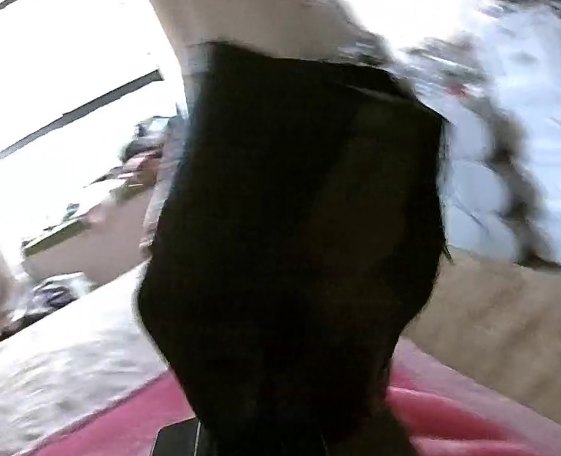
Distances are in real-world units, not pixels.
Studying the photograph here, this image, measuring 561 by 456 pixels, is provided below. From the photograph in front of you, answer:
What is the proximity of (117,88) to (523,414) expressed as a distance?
3.317 m

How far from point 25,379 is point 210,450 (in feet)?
4.045

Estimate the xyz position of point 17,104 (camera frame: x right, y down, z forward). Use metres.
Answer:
(-1.906, -0.972, 2.829)

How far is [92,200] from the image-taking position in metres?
2.711

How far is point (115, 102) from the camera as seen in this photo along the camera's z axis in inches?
122.46

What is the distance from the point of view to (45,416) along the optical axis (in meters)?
0.770

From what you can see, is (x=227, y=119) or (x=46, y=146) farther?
(x=46, y=146)

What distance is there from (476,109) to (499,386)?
1.089 meters

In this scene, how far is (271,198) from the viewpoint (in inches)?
2.82

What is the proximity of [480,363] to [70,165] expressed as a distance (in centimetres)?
317.4

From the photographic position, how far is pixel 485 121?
125.4cm

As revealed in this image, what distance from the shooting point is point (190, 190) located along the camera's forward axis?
7.0 centimetres

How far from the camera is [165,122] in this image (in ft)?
9.379

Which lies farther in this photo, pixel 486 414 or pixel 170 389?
pixel 170 389

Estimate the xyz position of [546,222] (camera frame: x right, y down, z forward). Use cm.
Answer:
(84.6, -3.8, 124.4)

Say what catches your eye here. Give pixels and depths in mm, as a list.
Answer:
- black sleeve [300, 237]: 74 mm

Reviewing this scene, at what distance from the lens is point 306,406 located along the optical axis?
0.084 m

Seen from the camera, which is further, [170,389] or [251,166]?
[170,389]
